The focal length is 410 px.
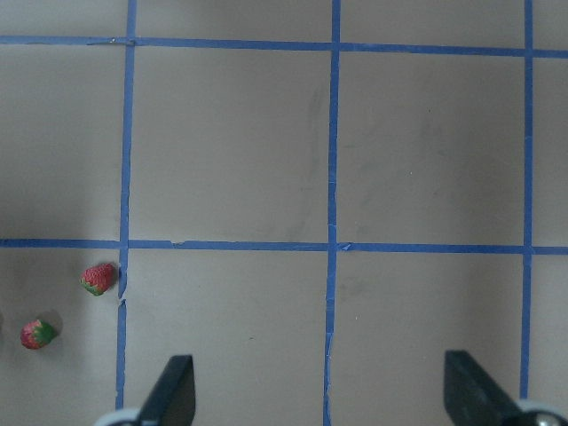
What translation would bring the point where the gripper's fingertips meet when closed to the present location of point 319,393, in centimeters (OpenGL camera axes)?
(2.8, -15.5, -32.9)

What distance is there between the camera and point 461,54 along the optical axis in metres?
0.495

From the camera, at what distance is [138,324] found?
483mm

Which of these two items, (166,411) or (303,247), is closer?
(166,411)

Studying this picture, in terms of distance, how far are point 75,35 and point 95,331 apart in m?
0.347

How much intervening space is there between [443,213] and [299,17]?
0.952 feet

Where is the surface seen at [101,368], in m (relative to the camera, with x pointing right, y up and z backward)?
(-0.215, -0.181, -0.481)

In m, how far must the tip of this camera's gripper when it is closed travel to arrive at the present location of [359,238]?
0.341

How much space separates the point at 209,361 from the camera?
1.593ft

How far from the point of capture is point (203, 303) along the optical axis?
1.593 feet

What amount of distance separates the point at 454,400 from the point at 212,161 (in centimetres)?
39.7

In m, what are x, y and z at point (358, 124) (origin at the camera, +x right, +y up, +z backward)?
(0.088, 0.107, -0.491)

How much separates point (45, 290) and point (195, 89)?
29.3cm

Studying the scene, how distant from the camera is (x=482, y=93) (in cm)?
49.5

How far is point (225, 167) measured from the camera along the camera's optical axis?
48.6 cm

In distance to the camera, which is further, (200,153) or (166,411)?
(200,153)

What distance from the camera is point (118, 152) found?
1.583 feet

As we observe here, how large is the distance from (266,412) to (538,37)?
1.826 feet

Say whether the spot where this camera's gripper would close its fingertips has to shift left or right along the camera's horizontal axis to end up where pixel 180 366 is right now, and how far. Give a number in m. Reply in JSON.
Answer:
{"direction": "left", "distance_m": 0.046}

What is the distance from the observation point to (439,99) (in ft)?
1.620

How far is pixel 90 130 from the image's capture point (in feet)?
1.580

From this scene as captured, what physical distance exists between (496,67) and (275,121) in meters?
0.275

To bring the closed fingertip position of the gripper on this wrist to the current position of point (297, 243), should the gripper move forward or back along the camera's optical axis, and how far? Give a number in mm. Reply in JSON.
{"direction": "forward", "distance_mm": 329}

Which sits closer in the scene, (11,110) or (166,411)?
(166,411)

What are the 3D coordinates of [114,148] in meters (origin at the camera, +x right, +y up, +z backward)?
(-0.199, 0.077, -0.483)
